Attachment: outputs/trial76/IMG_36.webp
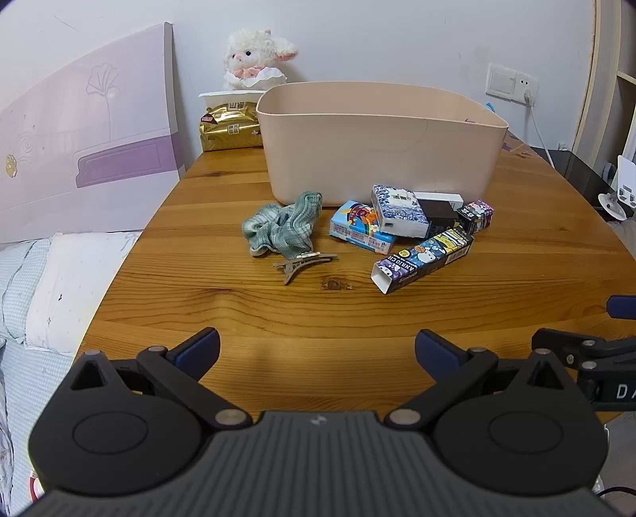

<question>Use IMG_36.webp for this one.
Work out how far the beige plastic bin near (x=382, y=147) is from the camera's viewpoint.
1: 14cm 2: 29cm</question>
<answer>2</answer>
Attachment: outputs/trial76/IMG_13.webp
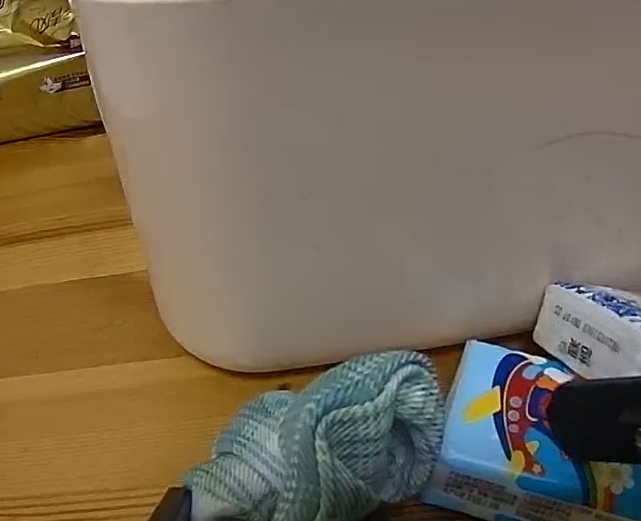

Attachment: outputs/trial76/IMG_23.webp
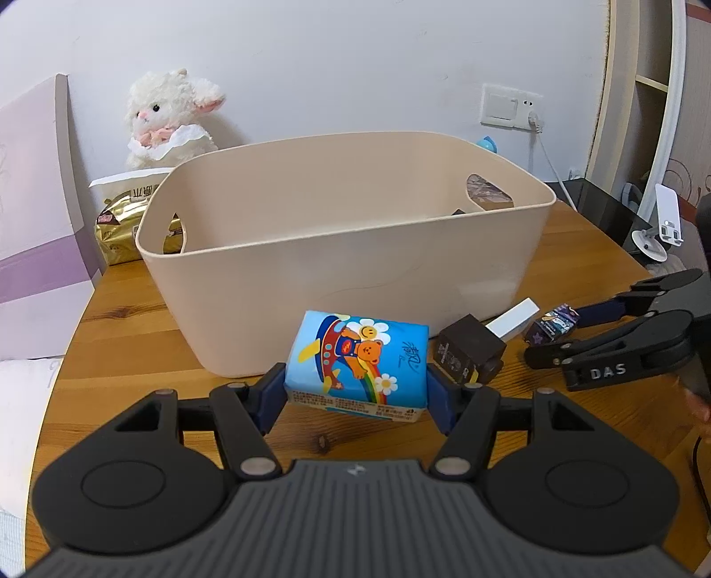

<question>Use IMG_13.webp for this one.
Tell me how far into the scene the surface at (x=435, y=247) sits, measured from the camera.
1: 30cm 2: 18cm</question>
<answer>2</answer>
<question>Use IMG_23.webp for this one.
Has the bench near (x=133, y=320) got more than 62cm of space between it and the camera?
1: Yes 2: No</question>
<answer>2</answer>
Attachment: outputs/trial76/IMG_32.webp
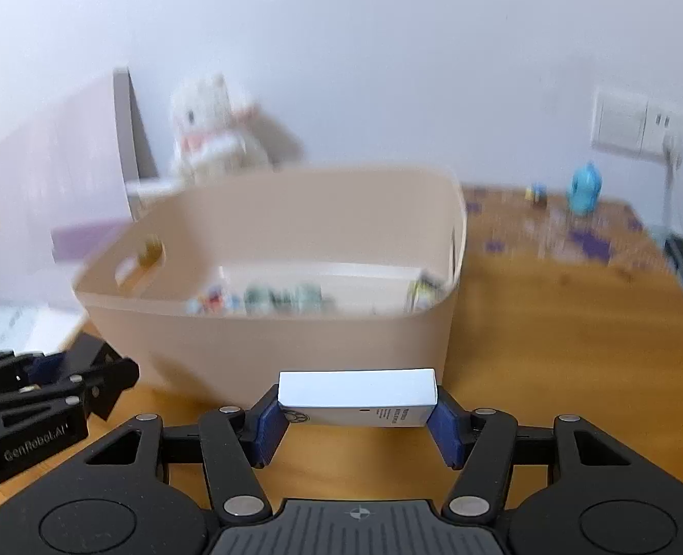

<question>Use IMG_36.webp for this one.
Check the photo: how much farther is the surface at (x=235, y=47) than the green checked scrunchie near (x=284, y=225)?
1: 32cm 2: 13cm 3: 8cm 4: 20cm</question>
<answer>4</answer>
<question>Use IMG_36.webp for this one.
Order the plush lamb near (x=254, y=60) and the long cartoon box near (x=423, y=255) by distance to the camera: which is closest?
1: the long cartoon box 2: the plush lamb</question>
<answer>1</answer>
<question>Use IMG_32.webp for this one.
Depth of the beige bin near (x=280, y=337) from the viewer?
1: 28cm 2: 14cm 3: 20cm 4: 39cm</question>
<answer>3</answer>
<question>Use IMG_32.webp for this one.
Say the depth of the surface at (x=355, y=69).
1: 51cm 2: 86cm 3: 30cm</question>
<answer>1</answer>
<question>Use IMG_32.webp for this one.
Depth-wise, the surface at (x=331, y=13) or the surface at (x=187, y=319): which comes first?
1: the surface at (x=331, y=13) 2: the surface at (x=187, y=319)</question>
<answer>2</answer>
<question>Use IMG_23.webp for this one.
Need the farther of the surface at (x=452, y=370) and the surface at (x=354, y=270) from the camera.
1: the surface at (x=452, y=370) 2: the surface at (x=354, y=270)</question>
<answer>1</answer>
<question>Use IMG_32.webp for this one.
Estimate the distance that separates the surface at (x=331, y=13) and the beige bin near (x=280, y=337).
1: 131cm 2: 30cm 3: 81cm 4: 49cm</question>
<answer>4</answer>
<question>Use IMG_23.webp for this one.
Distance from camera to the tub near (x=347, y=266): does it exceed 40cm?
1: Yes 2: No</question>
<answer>2</answer>
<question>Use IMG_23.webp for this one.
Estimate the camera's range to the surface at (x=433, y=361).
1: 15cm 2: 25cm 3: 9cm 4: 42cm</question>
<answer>2</answer>
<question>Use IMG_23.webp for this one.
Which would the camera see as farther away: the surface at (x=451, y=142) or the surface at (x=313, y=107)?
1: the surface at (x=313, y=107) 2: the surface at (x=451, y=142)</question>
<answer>1</answer>
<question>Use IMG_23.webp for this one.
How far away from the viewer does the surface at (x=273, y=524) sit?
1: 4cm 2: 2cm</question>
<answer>1</answer>
